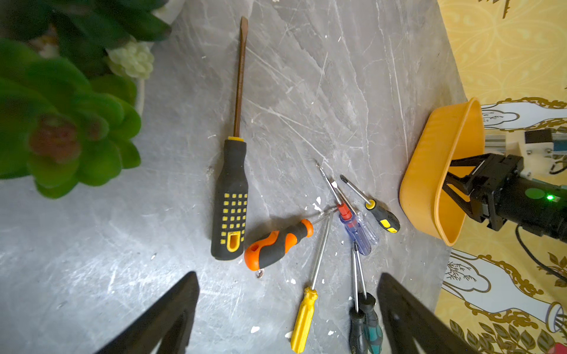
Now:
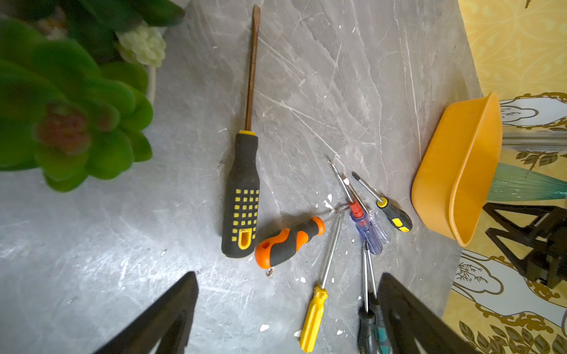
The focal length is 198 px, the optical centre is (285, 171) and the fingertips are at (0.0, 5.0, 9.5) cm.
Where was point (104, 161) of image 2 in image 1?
[93, 168]
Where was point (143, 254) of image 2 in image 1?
[133, 258]
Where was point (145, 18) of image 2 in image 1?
[133, 34]
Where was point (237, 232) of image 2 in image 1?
[225, 235]
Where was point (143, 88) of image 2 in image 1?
[131, 99]
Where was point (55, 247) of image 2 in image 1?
[45, 252]
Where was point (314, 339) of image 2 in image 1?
[304, 340]
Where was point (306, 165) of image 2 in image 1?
[294, 169]
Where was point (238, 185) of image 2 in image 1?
[227, 189]
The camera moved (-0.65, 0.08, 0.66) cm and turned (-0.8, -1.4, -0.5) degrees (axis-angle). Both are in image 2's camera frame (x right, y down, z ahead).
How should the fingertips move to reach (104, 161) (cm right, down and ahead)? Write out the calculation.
Match in image 1: (93, 168)
Lens distortion: small
Corrected for the turn = (93, 168) rotated by (0.8, 1.4, 0.5) degrees = (102, 164)
Parallax in y = 164 - 161 = 3 px, too small to triangulate
Depth by eye ≈ 8.0 cm
Right of the camera = (x - centre x) · depth / focal length = (104 - 285) · 8.0 / 198 = -7.3 cm
Down from the camera = (y - centre y) · depth / focal length = (161 - 171) · 8.0 / 198 = -0.4 cm
Offset = (right, down, depth) - fingertips = (-7.3, -0.4, 8.0) - (0.0, 5.0, 9.5) = (-7.3, -5.4, -1.5) cm
Between the fingers? no
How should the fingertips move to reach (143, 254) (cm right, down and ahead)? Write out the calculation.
Match in image 1: (133, 258)
Lens distortion: small
Corrected for the turn = (133, 258) rotated by (0.8, 1.4, 0.5) degrees = (141, 252)
Parallax in x = 141 - 143 = -2 px, too small to triangulate
Depth by eye ≈ 14.2 cm
Right of the camera ≈ -10.1 cm
Down from the camera ≈ 5.6 cm
Offset = (right, down, depth) - fingertips = (-10.1, 5.6, 14.2) - (0.0, 5.0, 9.5) = (-10.1, 0.6, 4.7) cm
Between the fingers? no
